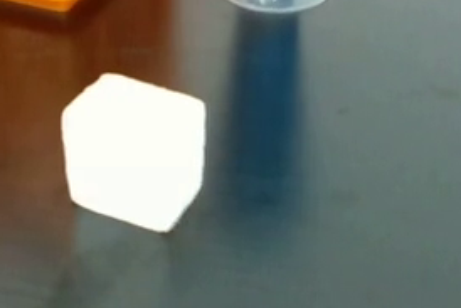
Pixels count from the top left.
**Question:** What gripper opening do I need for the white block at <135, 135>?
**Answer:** approx. 47 mm

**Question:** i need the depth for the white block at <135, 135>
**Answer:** approx. 317 mm

